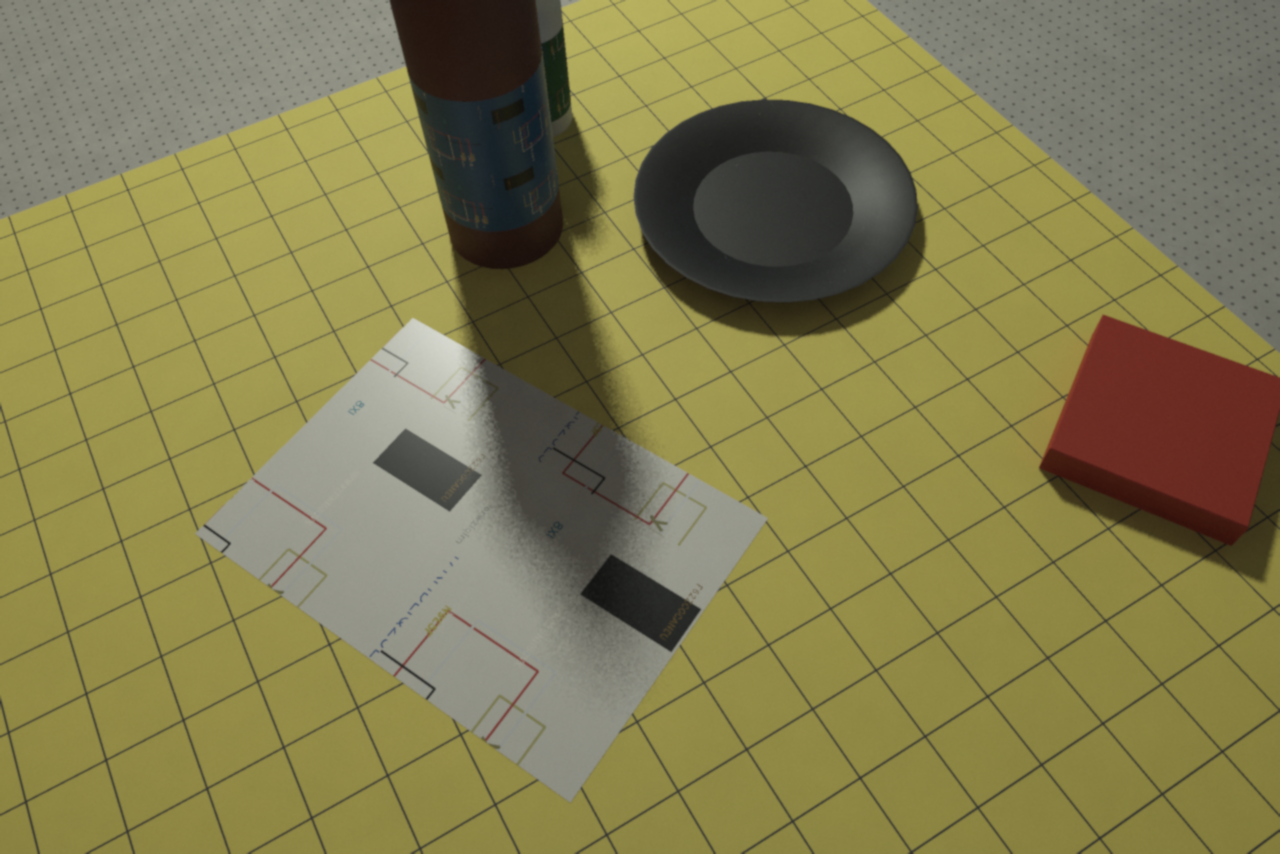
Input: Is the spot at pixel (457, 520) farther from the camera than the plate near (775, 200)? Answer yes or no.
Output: No.
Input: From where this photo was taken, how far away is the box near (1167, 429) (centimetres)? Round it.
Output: ~67 centimeters.
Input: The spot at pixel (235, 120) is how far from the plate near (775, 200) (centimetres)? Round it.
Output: ~148 centimeters.
